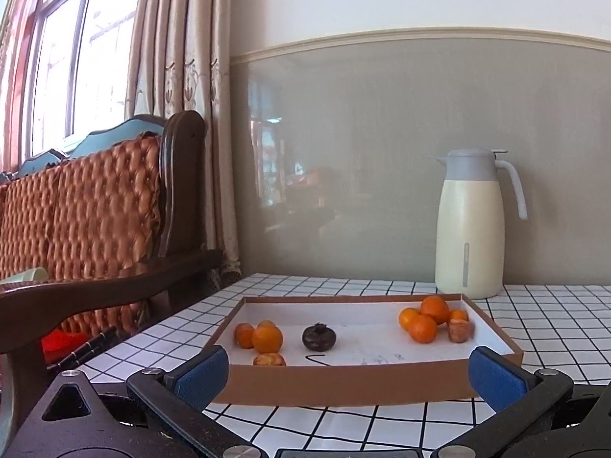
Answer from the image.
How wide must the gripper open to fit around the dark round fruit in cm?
Roughly 4 centimeters.
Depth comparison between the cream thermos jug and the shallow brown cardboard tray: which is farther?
It would be the cream thermos jug.
